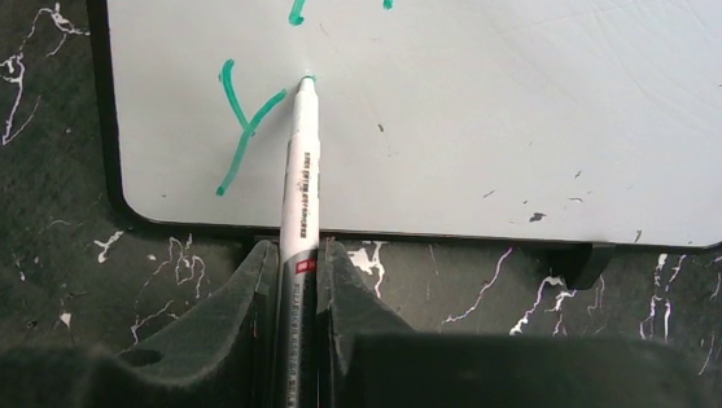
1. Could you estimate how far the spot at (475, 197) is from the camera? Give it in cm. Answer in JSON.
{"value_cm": 24.1}
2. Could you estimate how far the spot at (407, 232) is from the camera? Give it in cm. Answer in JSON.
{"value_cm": 25.1}
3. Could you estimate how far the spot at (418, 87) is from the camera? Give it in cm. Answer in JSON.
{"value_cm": 19.6}
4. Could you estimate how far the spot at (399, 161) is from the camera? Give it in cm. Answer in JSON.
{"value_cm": 21.9}
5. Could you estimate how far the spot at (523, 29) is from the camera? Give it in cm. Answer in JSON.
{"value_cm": 18.6}
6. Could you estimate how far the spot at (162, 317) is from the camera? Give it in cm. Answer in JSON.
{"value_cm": 24.3}
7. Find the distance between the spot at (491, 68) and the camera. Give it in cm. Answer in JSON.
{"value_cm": 19.5}
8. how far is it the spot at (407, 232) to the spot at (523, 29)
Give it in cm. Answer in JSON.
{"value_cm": 10.1}
